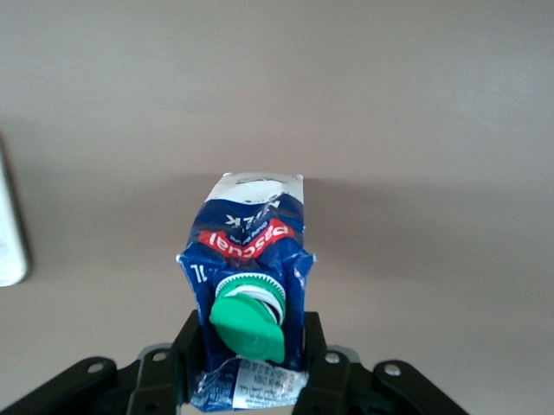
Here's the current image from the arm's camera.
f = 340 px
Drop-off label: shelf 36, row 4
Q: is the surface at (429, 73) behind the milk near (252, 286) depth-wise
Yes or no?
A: yes
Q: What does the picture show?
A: A black gripper is positioned around a blue and white carton with a green cap on a plain, light surface.
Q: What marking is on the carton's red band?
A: White lettering
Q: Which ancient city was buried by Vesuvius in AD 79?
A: Pompeii was buried when Vesuvius erupted in AD 79.
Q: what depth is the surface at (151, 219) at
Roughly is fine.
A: 43 cm
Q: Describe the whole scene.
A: A blue and white drink carton with a green cap sits between the black jaws of a gripper. The surface behind it is plain and greyish beige, with soft shadows on it. Part of a pale, rounded object shows at the left edge.
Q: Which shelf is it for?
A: Shelf 36
